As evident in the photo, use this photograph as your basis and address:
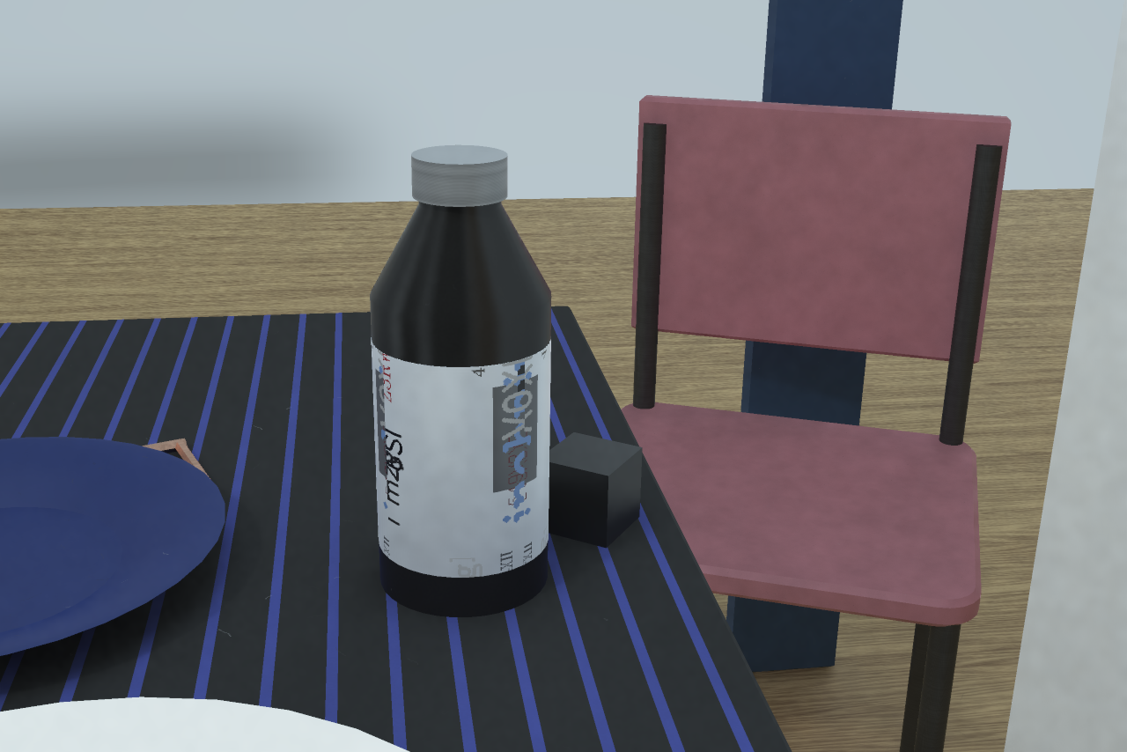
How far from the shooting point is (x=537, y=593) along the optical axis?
0.456 m

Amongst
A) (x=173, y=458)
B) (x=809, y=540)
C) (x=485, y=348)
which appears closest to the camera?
(x=485, y=348)

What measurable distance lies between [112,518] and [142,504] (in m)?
0.012

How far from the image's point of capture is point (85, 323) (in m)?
0.714

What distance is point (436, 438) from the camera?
41.9 cm

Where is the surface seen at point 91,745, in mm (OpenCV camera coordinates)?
(-124, 97, 350)

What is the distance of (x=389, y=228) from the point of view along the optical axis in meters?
4.323

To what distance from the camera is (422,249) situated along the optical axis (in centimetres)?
41.1

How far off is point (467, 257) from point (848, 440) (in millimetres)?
1268

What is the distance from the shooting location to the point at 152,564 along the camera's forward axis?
0.448 metres

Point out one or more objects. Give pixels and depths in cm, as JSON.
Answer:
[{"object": "bottle", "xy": [461, 395], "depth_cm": 41.3}]

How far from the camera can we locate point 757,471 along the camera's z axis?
1527 millimetres

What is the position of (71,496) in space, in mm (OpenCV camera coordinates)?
(-186, 45, 505)

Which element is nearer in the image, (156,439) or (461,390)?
(461,390)

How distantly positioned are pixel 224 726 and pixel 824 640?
169.8cm

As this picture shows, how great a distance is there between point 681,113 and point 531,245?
260.5 cm

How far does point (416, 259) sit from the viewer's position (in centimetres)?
41.1

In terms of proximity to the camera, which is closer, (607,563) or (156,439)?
(607,563)
